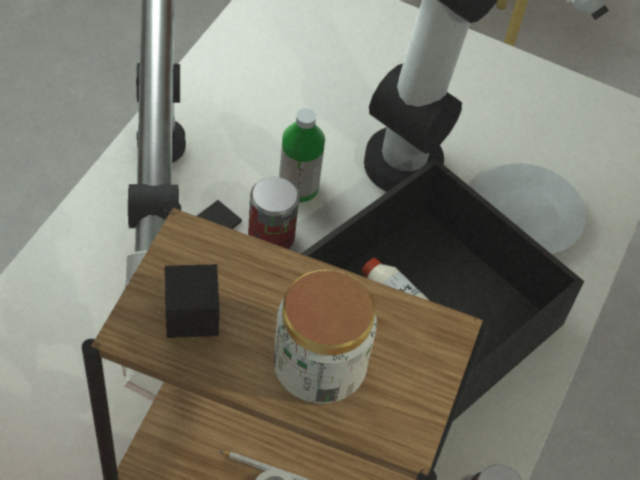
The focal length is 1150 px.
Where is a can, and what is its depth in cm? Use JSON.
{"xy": [274, 211], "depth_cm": 169.6}
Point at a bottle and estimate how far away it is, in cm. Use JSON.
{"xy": [303, 154], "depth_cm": 175.2}
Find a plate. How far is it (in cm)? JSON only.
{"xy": [536, 203], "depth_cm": 188.4}
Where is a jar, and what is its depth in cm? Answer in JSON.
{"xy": [324, 336], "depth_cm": 92.0}
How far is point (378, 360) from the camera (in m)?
1.022
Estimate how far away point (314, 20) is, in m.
2.099
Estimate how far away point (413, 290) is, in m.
1.641
